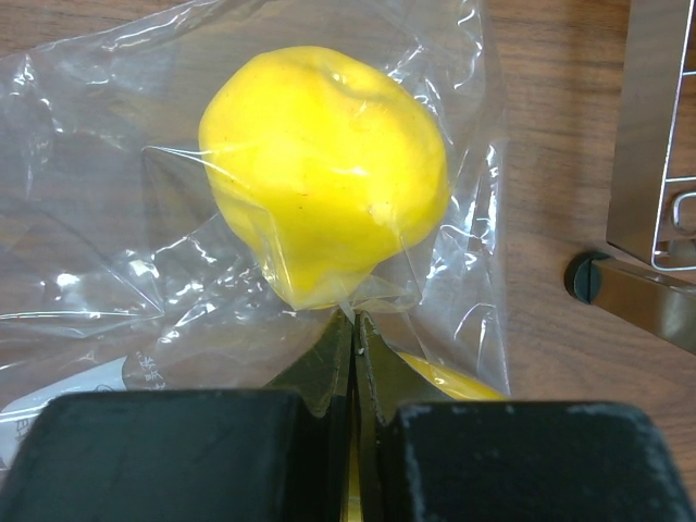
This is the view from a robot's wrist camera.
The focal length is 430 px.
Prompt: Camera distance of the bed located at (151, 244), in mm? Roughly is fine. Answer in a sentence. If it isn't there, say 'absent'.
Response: absent

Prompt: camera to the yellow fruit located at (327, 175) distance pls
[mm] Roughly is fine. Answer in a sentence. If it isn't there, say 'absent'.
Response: Its depth is about 125mm.

